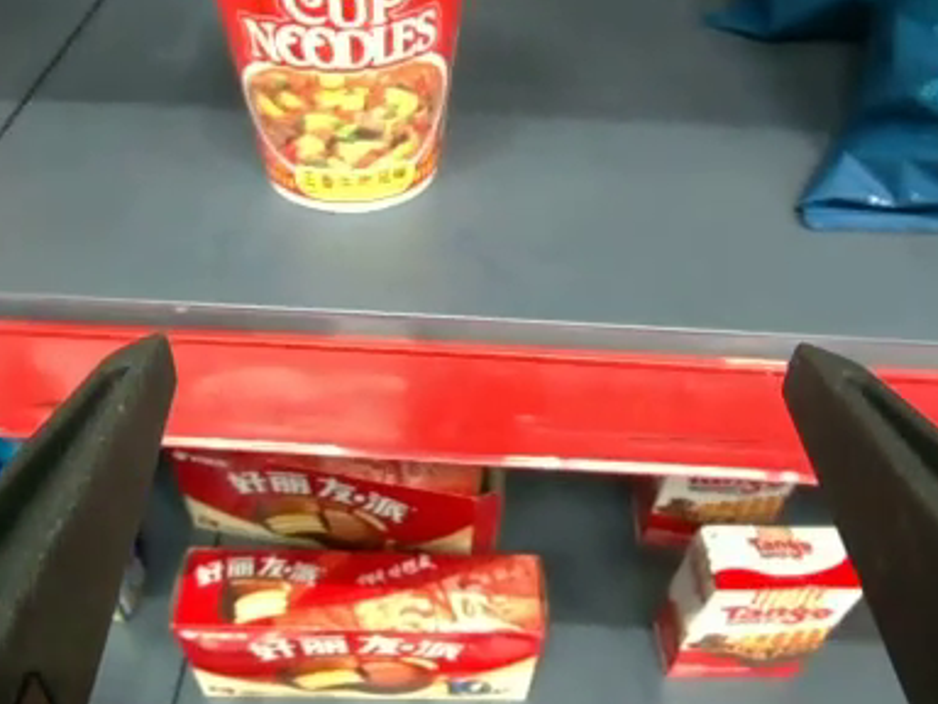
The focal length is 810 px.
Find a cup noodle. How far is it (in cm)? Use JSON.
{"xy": [299, 622], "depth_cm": 52.1}
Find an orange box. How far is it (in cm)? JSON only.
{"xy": [311, 502], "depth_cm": 61.8}
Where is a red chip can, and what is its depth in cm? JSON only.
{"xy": [338, 13], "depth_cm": 24.2}
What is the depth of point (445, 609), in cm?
52.4
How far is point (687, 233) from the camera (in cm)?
29.9
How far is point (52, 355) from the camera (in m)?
0.27
